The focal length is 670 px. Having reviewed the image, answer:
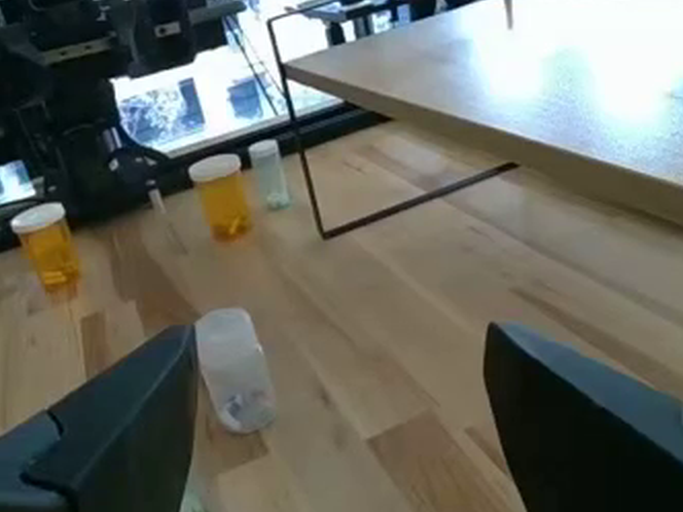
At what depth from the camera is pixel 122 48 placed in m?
0.539

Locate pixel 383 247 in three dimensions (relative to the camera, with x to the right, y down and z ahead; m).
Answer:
(0.031, -0.006, 0.509)

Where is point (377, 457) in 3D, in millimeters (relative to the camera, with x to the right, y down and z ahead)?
(16, 95, 321)

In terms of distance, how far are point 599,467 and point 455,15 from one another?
1.497 ft

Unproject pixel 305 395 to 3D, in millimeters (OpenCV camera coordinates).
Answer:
(-21, 77, 372)

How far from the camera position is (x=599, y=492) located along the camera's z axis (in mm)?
78

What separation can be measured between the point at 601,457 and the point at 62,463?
58 mm

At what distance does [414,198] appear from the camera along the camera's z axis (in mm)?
578

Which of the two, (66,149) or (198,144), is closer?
(66,149)

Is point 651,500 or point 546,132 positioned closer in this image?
point 651,500

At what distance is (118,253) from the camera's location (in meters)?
0.603

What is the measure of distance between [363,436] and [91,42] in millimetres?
397

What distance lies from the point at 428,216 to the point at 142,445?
47.7 centimetres

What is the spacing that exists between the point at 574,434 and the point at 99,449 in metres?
0.055

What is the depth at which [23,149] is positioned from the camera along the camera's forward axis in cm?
68.4

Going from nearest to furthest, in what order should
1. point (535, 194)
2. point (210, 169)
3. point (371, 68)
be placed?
point (371, 68), point (535, 194), point (210, 169)

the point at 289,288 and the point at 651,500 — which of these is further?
the point at 289,288

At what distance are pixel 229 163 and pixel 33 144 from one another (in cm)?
22.6

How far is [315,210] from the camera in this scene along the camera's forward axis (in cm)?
55.8

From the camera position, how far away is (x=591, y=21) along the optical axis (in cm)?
37.6

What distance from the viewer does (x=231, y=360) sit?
0.333m

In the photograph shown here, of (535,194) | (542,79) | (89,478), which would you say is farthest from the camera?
(535,194)

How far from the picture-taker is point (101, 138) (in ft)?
2.273
